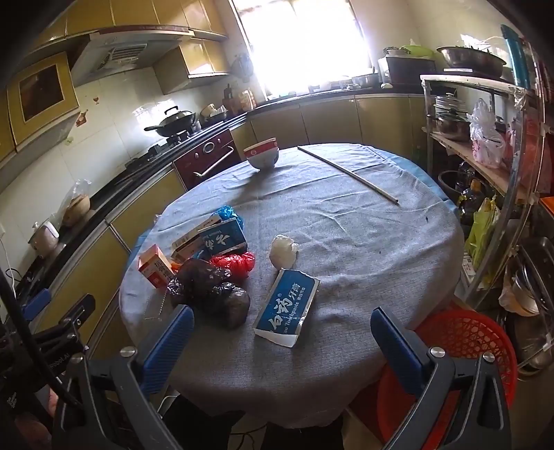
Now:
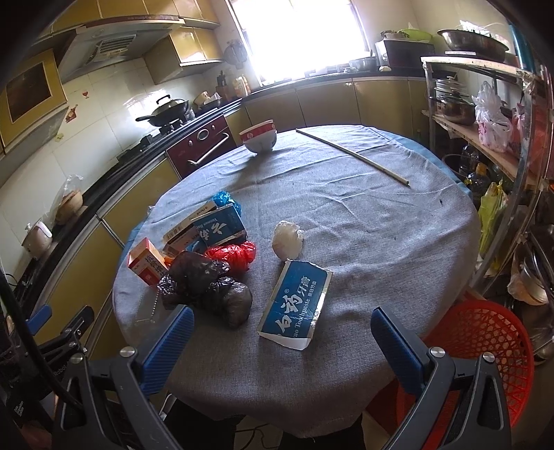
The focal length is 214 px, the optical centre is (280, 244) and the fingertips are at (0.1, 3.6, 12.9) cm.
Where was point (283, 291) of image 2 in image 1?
[277, 295]
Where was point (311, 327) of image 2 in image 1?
[298, 325]
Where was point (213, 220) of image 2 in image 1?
[217, 232]
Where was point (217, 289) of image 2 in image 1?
[220, 292]
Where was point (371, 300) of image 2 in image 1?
[353, 306]
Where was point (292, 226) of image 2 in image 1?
[287, 240]
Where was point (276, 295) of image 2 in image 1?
[270, 298]
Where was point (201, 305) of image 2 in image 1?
[202, 306]
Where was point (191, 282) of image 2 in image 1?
[196, 286]
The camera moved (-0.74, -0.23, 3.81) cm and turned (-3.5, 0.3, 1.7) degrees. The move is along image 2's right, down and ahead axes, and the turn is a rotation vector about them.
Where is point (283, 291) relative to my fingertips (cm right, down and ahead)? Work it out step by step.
Same point in image 1: (277, 295)
Lens distortion: too large to triangulate
Depth ≈ 21.3 cm
Right of the camera = (x - centre x) × depth / focal length = (283 - 280) × 21.3 / 214 = 0.3 cm
Down from the camera = (y - centre y) × depth / focal length = (291 - 244) × 21.3 / 214 = 4.7 cm
Offset = (right, down, depth) - fingertips = (0.3, 4.7, 21.3) - (0.1, 3.6, 12.9) = (0.2, 1.1, 8.4) cm
Is that point where the fingertips would close? no
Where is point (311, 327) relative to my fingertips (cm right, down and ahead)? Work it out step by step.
Same point in image 1: (298, 325)
Lens distortion: small
With the camera's turn undone = (298, 325) rotated by (3.5, -0.3, -1.7) degrees = (299, 310)
Shift in y = 310 - 327 = -17 px
Pixels from centre = 310 - 244 = 66 px
Depth = (focal length × move down - pixels from centre × move ahead) / shift = (214 × (-0.23) - 66 × 3.81) / (-17) = (-49.22 - 251.46) / (-17) = -300.68 / (-17) = 17.7 cm
Right of the camera ≈ 2.7 cm
Down from the camera ≈ 7.3 cm
Offset = (right, down, depth) - fingertips = (2.7, 7.3, 17.7) - (0.1, 3.6, 12.9) = (2.6, 3.7, 4.8) cm
Is that point where the fingertips would close? no
